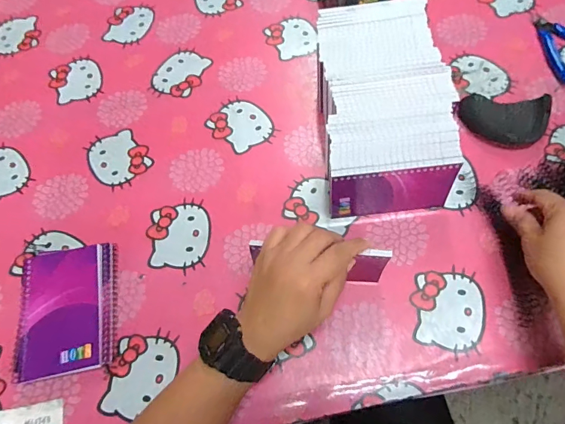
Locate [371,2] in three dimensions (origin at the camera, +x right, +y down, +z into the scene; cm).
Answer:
(10.9, -25.6, 48.7)

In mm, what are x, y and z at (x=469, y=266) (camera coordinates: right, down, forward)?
(202, 59, 425)

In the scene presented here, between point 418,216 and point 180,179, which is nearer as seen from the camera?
point 418,216

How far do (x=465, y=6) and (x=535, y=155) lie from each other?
0.876 ft

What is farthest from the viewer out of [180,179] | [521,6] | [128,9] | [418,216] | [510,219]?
[128,9]

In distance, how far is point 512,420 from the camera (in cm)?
107.8

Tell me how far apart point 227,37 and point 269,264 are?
0.407m

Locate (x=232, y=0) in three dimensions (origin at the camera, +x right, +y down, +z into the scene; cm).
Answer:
(-7.8, -33.2, 63.2)

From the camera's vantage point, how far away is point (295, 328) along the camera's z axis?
32.8 cm

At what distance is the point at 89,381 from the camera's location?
41.1 cm

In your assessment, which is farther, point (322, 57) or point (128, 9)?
point (128, 9)

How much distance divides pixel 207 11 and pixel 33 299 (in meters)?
0.474

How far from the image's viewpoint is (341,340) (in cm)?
40.8

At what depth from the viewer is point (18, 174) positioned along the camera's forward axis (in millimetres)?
523

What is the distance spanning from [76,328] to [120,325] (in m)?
0.041

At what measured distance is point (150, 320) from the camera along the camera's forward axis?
43.2 centimetres

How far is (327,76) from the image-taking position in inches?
17.59

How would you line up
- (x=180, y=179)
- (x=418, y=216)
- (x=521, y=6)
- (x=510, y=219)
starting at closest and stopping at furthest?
(x=510, y=219) < (x=418, y=216) < (x=180, y=179) < (x=521, y=6)

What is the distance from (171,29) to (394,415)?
0.643m

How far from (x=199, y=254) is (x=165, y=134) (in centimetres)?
17.8

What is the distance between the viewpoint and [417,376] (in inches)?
15.23

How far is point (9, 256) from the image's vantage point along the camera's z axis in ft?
1.550
